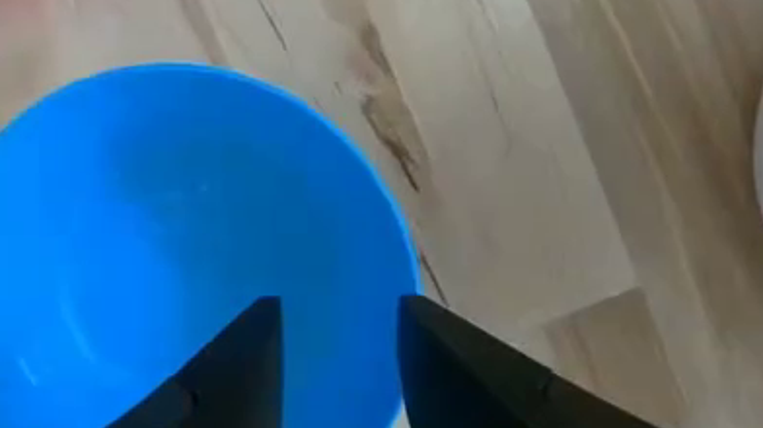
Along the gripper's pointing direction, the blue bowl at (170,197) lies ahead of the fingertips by 8.6 centimetres.
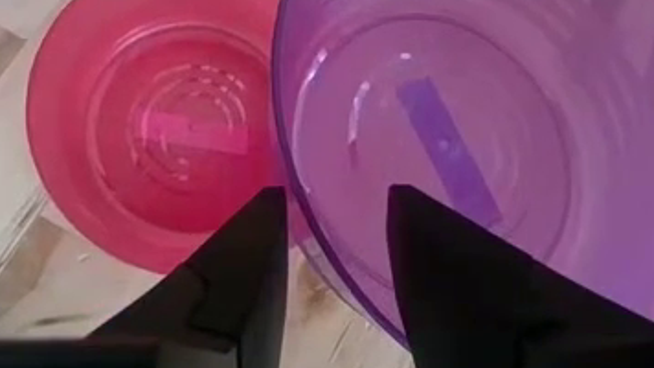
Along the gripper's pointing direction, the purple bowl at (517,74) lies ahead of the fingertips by 6.3 centimetres.
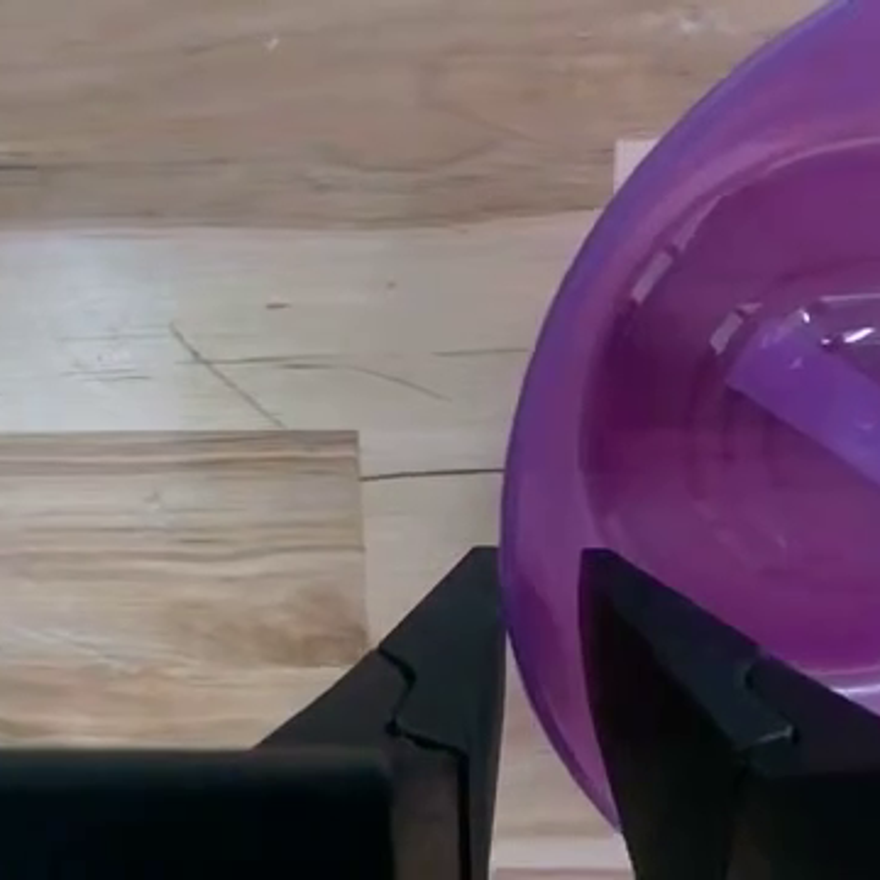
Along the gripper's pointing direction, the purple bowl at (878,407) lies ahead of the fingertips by 2.9 centimetres.
